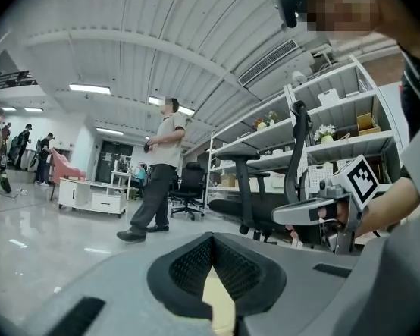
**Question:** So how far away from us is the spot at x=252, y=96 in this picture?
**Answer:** approx. 2.33 meters

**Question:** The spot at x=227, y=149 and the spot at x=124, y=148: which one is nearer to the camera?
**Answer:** the spot at x=227, y=149

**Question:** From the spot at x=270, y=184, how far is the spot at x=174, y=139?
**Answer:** approx. 1.19 meters

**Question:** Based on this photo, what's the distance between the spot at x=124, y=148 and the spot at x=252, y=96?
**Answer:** approx. 5.71 meters

